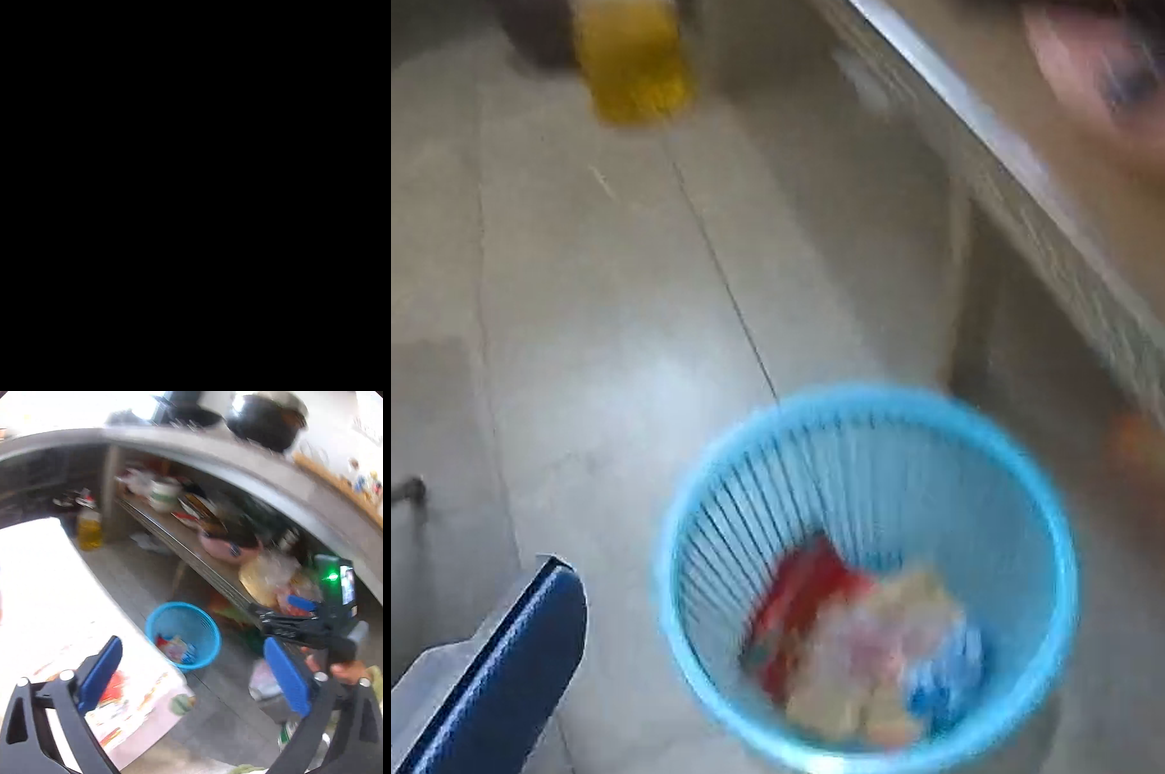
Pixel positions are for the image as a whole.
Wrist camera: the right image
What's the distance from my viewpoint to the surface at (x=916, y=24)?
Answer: about 537 mm
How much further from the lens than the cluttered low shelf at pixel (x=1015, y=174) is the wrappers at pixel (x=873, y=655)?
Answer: about 159 mm
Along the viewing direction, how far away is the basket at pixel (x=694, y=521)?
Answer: about 474 mm
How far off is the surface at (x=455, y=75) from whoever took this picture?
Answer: about 1258 mm
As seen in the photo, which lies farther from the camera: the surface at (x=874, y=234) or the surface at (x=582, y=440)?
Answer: the surface at (x=874, y=234)
